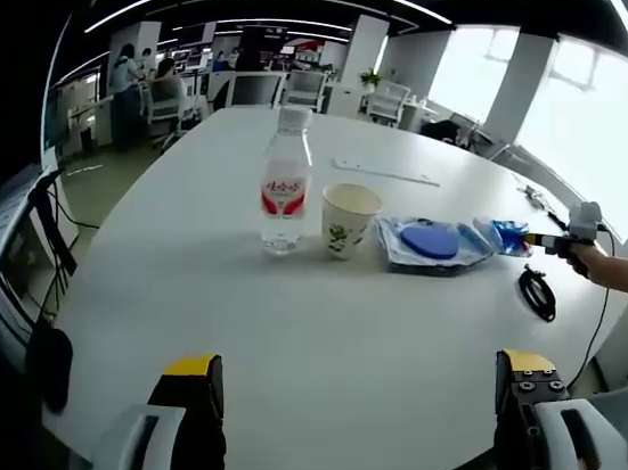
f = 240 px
The offset in depth of the spot at x=194, y=81 relative to the spot at x=217, y=246 is 88.4 inches.
The spot at x=456, y=318 lies at roughly 10.1 inches from the camera.
The camera sees the spot at x=343, y=200 at a depth of 11.8 inches.
